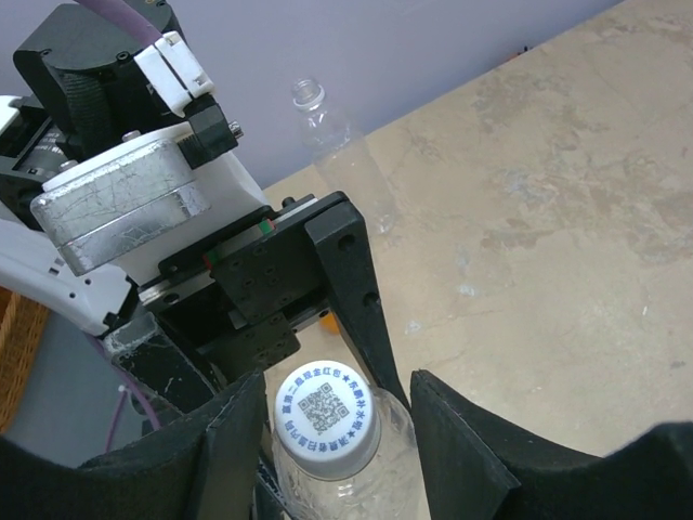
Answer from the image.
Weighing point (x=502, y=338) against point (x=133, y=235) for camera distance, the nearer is point (x=133, y=235).
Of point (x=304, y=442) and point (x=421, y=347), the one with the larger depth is point (x=421, y=347).
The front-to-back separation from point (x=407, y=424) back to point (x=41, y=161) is 63 mm.
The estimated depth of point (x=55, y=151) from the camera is 259 mm.
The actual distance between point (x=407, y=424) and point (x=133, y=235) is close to 129 mm.
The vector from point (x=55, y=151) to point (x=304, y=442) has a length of 228 mm.
